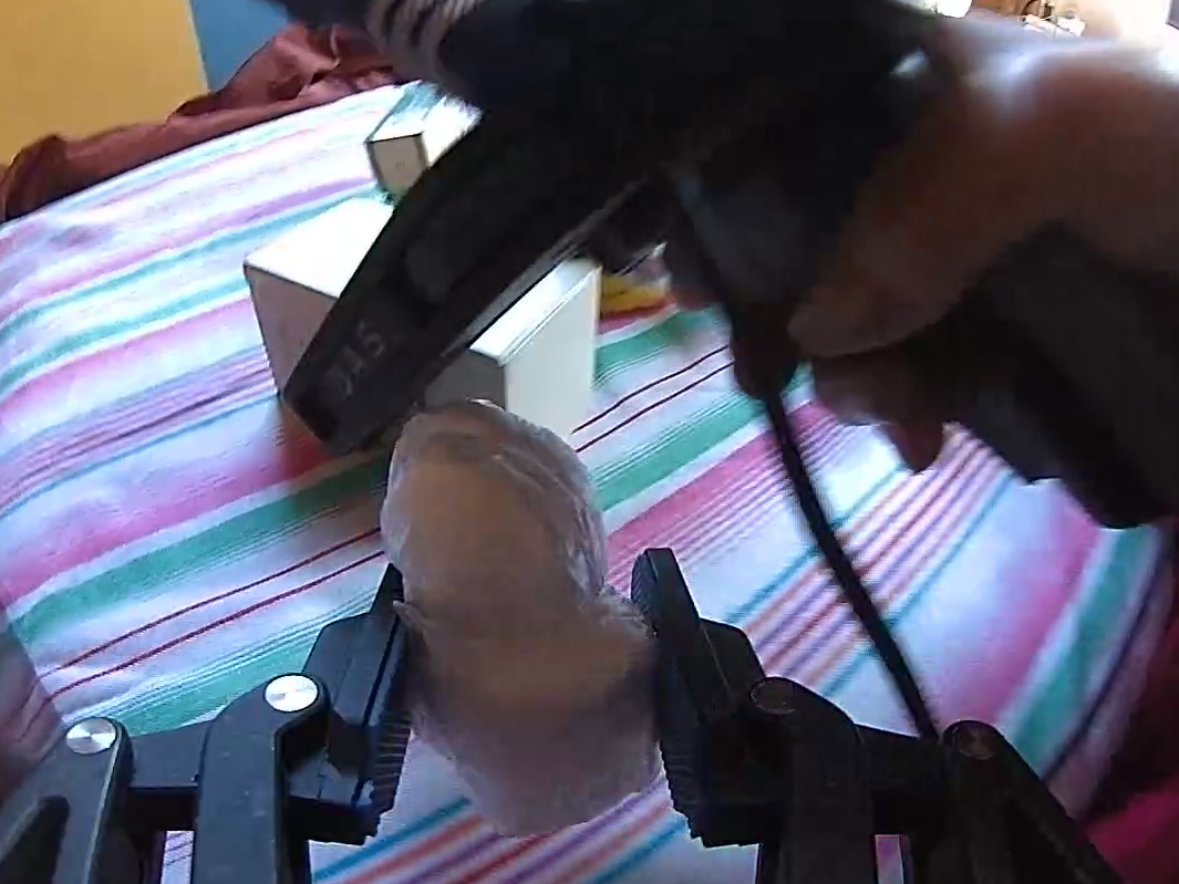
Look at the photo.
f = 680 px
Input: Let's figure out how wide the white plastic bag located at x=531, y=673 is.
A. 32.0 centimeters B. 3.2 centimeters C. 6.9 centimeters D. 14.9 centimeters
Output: B. 3.2 centimeters
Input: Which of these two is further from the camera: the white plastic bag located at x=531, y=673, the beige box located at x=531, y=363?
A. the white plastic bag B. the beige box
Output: B. the beige box
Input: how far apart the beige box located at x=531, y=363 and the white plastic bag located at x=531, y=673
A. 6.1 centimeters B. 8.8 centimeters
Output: B. 8.8 centimeters
